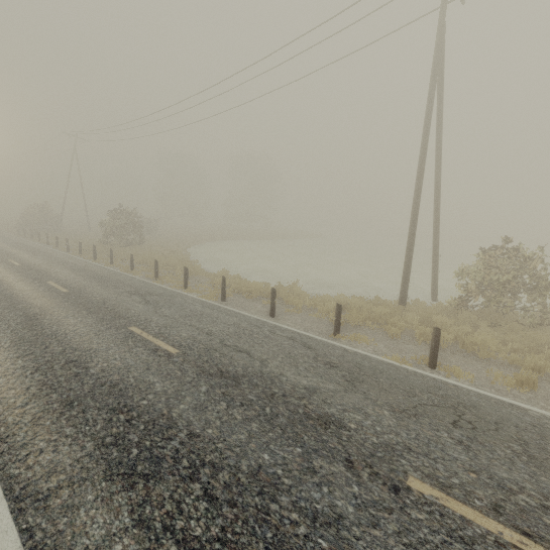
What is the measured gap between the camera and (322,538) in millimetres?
3495

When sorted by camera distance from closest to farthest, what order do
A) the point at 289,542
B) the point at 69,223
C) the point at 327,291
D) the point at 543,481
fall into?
the point at 289,542 < the point at 543,481 < the point at 327,291 < the point at 69,223

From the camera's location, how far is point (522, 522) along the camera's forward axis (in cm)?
388

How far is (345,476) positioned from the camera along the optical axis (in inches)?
169

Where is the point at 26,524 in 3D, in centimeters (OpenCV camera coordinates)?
(-269, 269, 344)

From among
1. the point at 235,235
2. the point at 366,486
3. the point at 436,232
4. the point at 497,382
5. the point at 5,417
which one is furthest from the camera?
the point at 235,235

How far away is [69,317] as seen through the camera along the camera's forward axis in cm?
934

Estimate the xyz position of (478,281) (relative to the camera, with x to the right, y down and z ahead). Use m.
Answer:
(7.27, 0.20, 12.03)

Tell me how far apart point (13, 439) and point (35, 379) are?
1738 millimetres

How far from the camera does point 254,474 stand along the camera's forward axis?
4224 mm

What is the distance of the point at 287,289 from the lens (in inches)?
560

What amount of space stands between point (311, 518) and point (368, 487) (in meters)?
0.89

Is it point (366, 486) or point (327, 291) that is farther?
point (327, 291)

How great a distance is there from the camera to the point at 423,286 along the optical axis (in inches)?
794

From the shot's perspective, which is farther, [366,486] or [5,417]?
[5,417]

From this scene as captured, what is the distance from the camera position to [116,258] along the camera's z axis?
67.6ft

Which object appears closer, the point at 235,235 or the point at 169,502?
the point at 169,502

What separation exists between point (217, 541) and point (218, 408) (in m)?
2.22

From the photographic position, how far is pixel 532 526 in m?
3.84

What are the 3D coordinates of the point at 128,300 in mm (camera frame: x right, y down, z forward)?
(-5312, 905, 11424)

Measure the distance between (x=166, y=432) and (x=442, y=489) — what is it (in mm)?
3789

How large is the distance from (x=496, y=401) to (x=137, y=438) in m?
6.56
